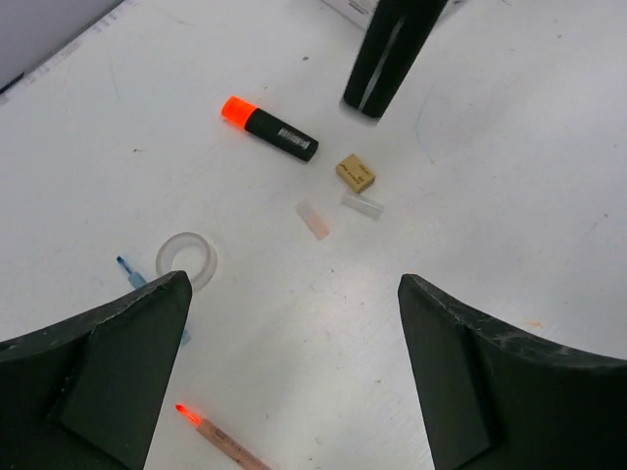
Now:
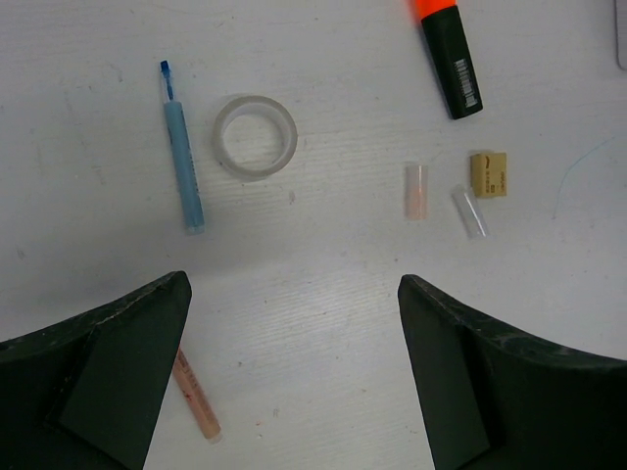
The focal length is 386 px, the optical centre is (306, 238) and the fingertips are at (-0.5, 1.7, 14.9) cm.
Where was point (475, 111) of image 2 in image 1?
[316, 147]
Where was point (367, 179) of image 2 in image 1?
[276, 234]
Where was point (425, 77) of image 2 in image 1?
[271, 154]
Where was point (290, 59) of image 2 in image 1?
[185, 205]
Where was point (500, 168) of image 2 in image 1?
[356, 164]
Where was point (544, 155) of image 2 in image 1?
[388, 133]
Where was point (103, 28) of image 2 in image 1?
[82, 263]
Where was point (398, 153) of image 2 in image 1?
[285, 205]
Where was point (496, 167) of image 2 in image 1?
[352, 166]
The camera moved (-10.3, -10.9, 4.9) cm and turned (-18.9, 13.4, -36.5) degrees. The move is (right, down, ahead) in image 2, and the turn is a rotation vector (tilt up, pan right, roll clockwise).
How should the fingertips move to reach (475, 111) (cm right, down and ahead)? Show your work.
Match in image 1: (316, 147)
Lens distortion: small
With the camera's turn undone = (316, 147) rotated by (18.9, -13.4, 36.5) degrees = (329, 3)
Disparity in x = 329 - 475 = -146 px
Pixels from centre = 329 - 306 = 23 px
Depth = (focal length * move right - pixels from centre * move ahead) / disparity = (386 * (-10.3) - 23 * 4.9) / (-146) = (-3975.8 - 112.7) / (-146) = -4088.5 / (-146) = 28.0 cm
Right of the camera ~ 12.4 cm
Down from the camera ~ -9.3 cm
From the fingertips = (right, down, depth) - fingertips = (12.4, -9.3, 28.0) - (-0.5, 1.7, 14.9) = (12.9, -11.0, 13.1) cm
Would closing now pinch that exact spot? no
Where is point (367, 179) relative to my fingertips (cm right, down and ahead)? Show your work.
Match in image 1: (276, 234)
Lens distortion: small
With the camera's turn undone = (276, 234) rotated by (18.9, -13.4, 36.5) degrees = (234, 57)
Disparity in x = 234 - 367 = -133 px
Pixels from centre = 234 - 306 = -72 px
Depth = (focal length * move right - pixels from centre * move ahead) / disparity = (386 * (-10.3) - (-72) * 4.9) / (-133) = (-3975.8 - (-352.8)) / (-133) = -3623 / (-133) = 27.2 cm
Right of the camera = (x - centre x) * depth / focal length = (367 - 306) * 27.2 / 386 = 4.3 cm
Down from the camera = (y - centre y) * depth / focal length = (179 - 238) * 27.2 / 386 = -4.2 cm
From the fingertips = (right, down, depth) - fingertips = (4.3, -4.2, 27.2) - (-0.5, 1.7, 14.9) = (4.8, -5.9, 12.3) cm
Would closing now pinch that exact spot? no
